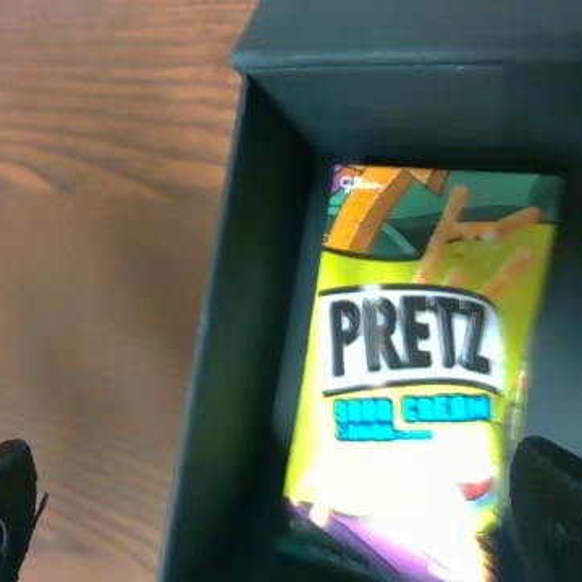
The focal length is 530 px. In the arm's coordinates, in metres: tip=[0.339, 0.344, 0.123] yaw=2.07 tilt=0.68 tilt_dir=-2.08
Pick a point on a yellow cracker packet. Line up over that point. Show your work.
Yellow cracker packet: at (440, 233)
Going straight down, the gripper lands at: (373, 422)
Offset right in the picture ≈ 0.023 m
Offset up in the picture ≈ 0.066 m
Picture right, in the arm's axes = (cos(yaw), sin(yaw)) = (cos(2.07), sin(2.07)) = (-0.479, 0.878)
Picture up, in the arm's axes = (-sin(yaw), cos(yaw)) = (-0.878, -0.479)
Move = offset right · picture right + offset up · picture up = 0.023 · (-0.479, 0.878) + 0.066 · (-0.878, -0.479) = (-0.069, -0.011) m
Target = tip + move = (0.339, 0.344) + (-0.069, -0.011) = (0.270, 0.333) m
Length of the move = √((-0.069)² + (-0.011)²) = 0.070 m
Lined up already (within 0.02 m)? 0.070 ≥ 0.02, so no
